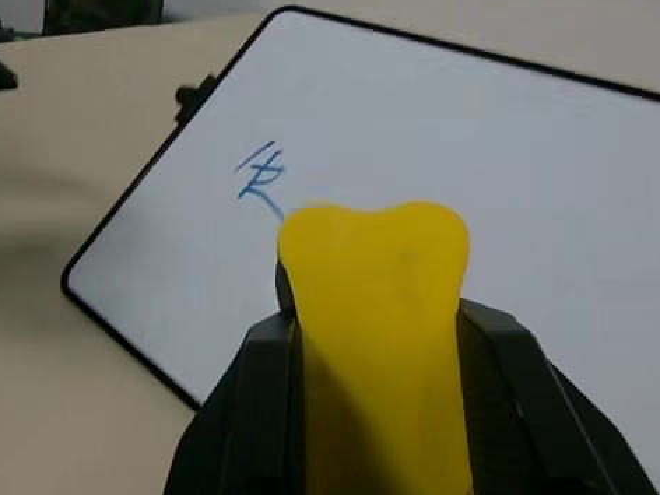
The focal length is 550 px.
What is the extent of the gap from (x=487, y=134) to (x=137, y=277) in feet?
0.55

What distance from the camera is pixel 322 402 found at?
8.6cm

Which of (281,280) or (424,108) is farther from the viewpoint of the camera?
(424,108)

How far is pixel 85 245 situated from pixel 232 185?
8.5 cm

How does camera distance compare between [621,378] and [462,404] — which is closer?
[462,404]

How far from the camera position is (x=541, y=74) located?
0.24 metres

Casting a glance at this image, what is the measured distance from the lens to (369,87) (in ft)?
0.86

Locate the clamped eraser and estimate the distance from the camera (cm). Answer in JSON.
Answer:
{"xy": [379, 360], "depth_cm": 8.8}

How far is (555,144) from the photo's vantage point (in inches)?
8.60

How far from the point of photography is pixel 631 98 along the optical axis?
0.22 m

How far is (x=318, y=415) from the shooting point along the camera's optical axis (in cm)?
8.6

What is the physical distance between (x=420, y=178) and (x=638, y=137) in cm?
8.2

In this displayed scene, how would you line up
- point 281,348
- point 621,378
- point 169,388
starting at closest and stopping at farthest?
1. point 281,348
2. point 621,378
3. point 169,388

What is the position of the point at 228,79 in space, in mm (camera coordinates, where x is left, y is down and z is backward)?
(54, -90, -298)

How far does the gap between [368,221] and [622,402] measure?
0.12 meters

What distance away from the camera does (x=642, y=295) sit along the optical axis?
0.18 metres

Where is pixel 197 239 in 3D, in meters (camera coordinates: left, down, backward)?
(0.061, -0.003, -0.255)

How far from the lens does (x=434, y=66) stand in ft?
0.84
